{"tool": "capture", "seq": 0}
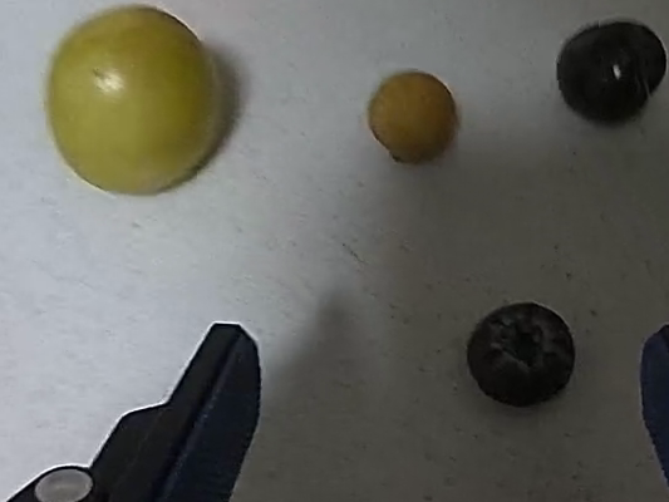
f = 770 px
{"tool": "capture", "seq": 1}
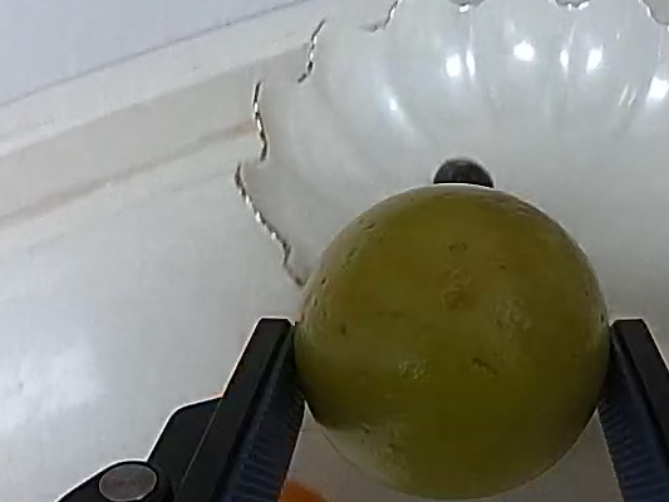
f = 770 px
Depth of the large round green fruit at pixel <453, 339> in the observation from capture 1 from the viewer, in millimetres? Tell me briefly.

97 mm, roughly.

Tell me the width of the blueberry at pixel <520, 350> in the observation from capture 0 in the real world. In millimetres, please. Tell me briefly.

Roughly 22 mm.

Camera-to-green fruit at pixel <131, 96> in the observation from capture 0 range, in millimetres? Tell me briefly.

I'd say 174 mm.

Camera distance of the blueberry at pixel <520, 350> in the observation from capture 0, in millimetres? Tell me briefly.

Around 152 mm.

